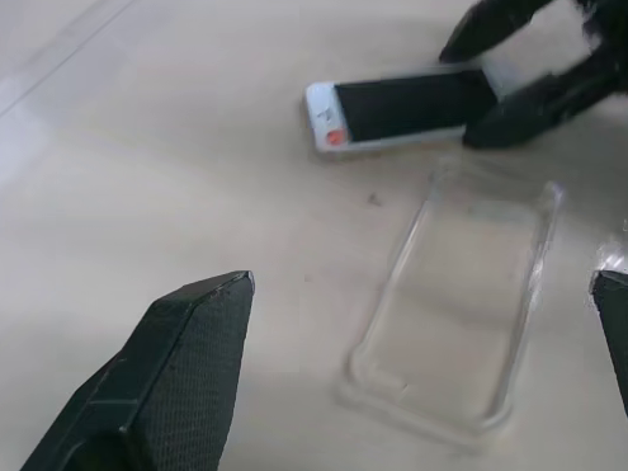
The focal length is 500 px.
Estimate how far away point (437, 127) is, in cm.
25.2
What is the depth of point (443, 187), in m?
0.231
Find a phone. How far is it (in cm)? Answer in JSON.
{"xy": [373, 114], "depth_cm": 25.6}
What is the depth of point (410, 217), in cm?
22.0
